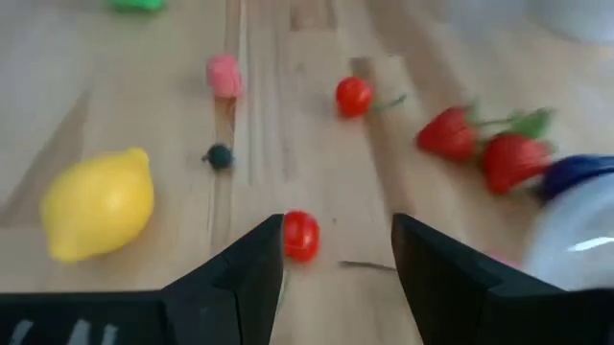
The camera sees the yellow lemon @ (97, 204) at a depth of 137 millimeters.
Distance from the claw tips to the tiny dark berry @ (221, 158) is estimated at 103 millimeters.
Relative to the gripper, the green stem @ (378, 108) is on the right.
To be level with the green stem @ (378, 108), the gripper must still advance 130 millimeters.
Lining my fingers up with the strawberry @ (516, 161) takes a sideways move of 104 millimeters right.
The side offset from the fingertips to the yellow lemon @ (97, 204) works out to 107 millimeters left.
Seen from the hand camera, aiming at the green stem @ (378, 108) calls for a shift up.
